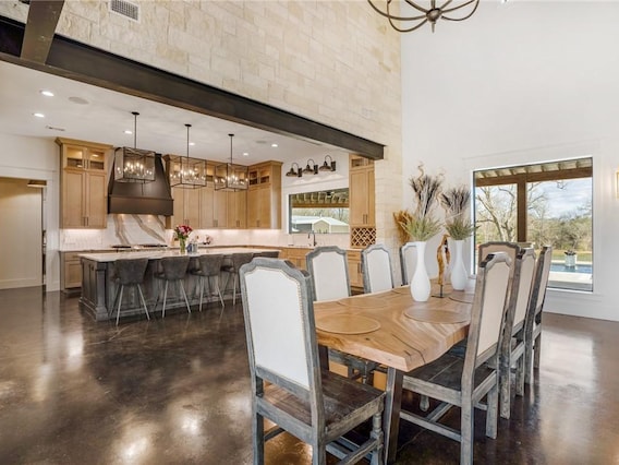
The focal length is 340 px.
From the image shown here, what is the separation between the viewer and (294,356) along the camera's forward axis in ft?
4.68

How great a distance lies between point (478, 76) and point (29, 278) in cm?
992

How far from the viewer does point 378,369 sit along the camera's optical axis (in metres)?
2.21

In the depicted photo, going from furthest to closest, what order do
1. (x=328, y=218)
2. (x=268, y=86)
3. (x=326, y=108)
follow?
1. (x=328, y=218)
2. (x=326, y=108)
3. (x=268, y=86)

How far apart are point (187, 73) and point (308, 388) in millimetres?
3382

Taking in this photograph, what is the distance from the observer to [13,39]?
2624mm

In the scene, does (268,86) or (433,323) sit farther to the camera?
(268,86)

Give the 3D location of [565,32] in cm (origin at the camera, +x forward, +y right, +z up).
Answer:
(483, 367, 287)

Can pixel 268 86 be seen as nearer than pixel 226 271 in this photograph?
Yes

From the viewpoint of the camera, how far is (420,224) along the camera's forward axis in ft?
8.05

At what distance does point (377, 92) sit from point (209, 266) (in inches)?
165

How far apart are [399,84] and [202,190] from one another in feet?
17.4

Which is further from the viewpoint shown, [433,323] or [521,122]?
[521,122]

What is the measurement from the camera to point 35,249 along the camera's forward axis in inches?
303

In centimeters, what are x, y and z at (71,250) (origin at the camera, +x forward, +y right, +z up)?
(699, -484, -36)

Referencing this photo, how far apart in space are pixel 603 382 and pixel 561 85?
4164mm

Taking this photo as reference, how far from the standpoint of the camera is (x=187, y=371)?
3.01 metres

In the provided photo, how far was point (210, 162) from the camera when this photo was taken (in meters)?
8.79

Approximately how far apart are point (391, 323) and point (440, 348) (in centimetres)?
34

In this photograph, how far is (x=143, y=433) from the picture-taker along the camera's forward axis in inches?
82.2

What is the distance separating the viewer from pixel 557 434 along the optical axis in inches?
79.9

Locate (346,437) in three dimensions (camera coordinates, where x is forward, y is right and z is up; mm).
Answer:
(2033, 220, -1221)

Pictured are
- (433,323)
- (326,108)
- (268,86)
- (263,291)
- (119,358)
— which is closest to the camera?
(263,291)
